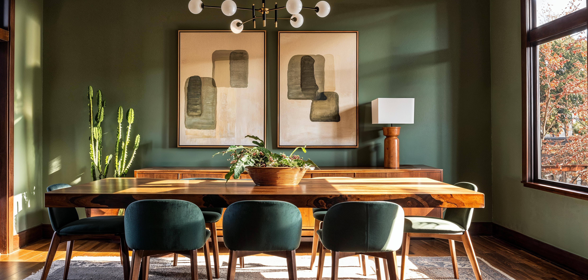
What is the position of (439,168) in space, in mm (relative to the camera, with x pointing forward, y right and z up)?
(4803, 1629, -325)

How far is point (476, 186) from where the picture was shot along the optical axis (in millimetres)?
4156

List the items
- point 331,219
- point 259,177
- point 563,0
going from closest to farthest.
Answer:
point 331,219, point 259,177, point 563,0

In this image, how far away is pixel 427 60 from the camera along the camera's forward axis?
4.99 m

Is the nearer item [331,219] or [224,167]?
[331,219]

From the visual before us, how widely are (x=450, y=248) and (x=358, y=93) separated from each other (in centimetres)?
222

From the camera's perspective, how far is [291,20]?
3.34m

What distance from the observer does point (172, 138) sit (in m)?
4.83

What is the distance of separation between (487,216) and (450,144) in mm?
938

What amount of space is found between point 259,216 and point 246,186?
66cm

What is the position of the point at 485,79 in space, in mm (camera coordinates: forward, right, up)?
(5006, 2214, 698)

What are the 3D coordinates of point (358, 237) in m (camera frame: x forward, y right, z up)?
(2.37, 0.36, -0.55)

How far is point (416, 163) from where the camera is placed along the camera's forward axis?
4971mm

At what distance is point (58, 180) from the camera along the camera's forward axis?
4.75m

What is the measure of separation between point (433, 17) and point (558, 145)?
77.5 inches

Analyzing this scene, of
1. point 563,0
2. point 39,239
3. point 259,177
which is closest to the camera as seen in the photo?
point 259,177

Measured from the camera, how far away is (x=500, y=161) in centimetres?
481

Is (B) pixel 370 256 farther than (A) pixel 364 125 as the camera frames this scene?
No

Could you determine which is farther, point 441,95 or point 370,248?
point 441,95

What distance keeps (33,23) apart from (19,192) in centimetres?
188

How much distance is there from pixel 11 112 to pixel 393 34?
4216mm

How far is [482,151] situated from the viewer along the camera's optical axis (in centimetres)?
498

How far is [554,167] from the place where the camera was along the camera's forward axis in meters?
4.02
